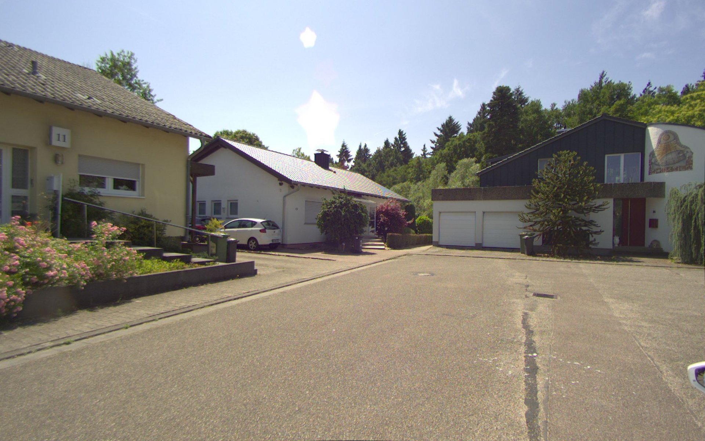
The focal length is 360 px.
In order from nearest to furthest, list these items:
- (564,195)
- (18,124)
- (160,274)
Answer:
(160,274)
(18,124)
(564,195)

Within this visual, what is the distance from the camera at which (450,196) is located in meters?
22.8

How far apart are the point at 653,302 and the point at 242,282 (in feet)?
28.6

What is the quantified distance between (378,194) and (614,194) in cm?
1536

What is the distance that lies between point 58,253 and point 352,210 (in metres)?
13.8

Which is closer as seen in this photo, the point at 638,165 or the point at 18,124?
the point at 18,124

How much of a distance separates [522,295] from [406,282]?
2.60 meters

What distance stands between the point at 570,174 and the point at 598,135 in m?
4.36

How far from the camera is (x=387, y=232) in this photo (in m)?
22.7

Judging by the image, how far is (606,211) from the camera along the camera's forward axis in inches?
745

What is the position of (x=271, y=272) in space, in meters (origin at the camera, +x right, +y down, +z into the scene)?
(-2.37, 1.33, 10.19)

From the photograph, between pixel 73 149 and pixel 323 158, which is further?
pixel 323 158

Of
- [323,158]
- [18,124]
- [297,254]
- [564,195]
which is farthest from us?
[323,158]

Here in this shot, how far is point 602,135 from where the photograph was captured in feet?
66.5

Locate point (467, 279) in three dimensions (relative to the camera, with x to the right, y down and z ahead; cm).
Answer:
(301, 146, 970)

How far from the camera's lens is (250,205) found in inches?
845

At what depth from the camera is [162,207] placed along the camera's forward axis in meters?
11.3

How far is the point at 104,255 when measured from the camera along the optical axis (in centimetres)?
641

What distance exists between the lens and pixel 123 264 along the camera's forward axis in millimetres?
6829

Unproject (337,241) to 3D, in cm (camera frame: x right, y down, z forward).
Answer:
(-90, 95, 1901)

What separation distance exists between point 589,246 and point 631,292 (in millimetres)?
12628

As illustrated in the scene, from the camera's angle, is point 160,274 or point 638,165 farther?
point 638,165

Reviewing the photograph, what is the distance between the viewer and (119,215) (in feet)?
31.8
